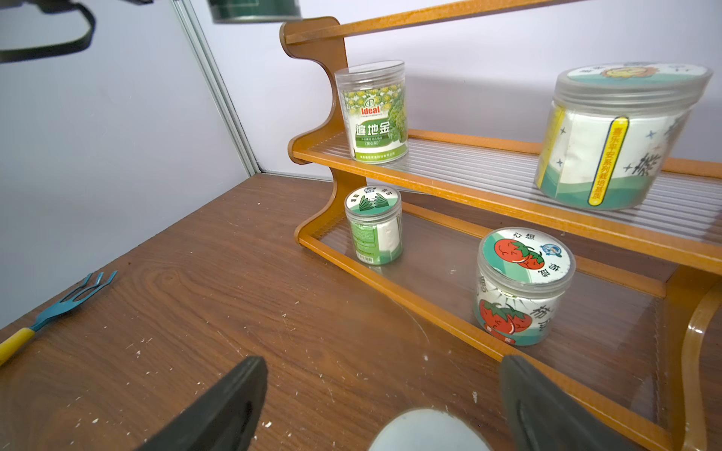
Need the farther of the spot at (503, 306) and the spot at (630, 88) from the camera. Format: JSON -> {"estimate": "spot at (503, 306)"}
Compare the spot at (551, 140) with the spot at (329, 412): which one is closer to the camera? Format: JSON -> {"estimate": "spot at (551, 140)"}
How far does the spot at (651, 432) lie from the point of view of this shot? In millimeters, please. Format: JSON -> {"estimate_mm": 198}
what's the real distance the spot at (120, 153) to the spot at (630, 88)
In millimeters, please. Format: JSON -> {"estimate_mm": 797}
How far is the spot at (120, 153) from where the picture was taken? In millimeters, please. Format: JSON -> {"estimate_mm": 536}
What distance separates the spot at (329, 412) from the spot at (651, 432)? In millimeters, please. Format: JSON -> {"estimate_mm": 275}
